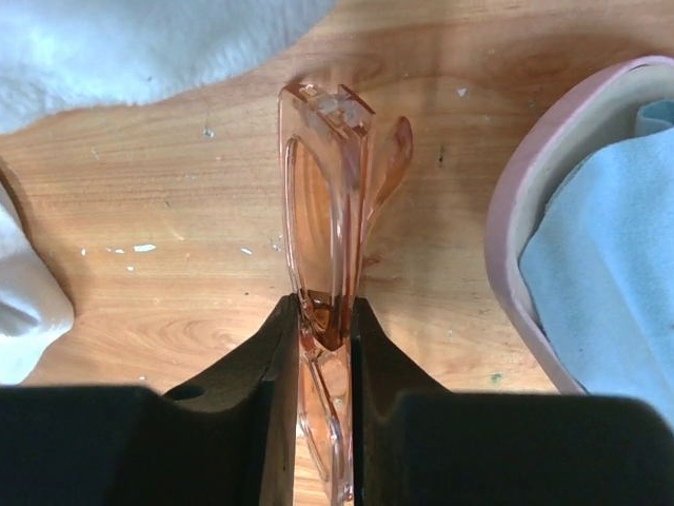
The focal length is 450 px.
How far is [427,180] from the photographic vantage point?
0.404 feet

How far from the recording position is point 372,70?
109mm

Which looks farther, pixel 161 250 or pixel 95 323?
pixel 95 323

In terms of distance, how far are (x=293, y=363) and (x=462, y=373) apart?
90 mm

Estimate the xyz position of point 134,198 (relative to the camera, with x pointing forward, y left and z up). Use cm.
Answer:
(14.7, 6.5, 1.8)

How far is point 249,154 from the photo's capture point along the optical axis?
0.13 m

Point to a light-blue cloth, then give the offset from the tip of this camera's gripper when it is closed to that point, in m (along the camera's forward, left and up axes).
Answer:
(641, 306), offset (-0.047, -0.073, 0.006)

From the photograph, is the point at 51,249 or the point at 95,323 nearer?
the point at 51,249

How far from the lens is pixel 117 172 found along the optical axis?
142 millimetres

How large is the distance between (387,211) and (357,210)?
0.044ft

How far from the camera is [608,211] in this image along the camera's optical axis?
9.6cm

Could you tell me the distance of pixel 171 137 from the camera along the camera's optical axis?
0.13m

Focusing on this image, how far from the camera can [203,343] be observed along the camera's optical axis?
18.4 cm

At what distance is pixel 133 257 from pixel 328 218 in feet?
0.27

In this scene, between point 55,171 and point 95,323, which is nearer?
point 55,171

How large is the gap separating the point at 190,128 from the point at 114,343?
0.375 feet

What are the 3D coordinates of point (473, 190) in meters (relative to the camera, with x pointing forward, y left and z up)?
(0.122, -0.037, 0.017)

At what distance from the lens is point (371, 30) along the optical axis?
104 mm
